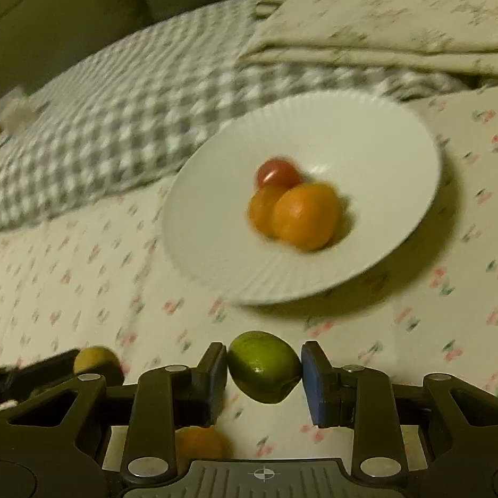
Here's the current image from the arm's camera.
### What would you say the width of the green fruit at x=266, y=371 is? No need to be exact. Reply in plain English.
Probably around 3 cm.

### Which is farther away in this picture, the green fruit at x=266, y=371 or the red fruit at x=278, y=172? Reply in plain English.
The red fruit is further.

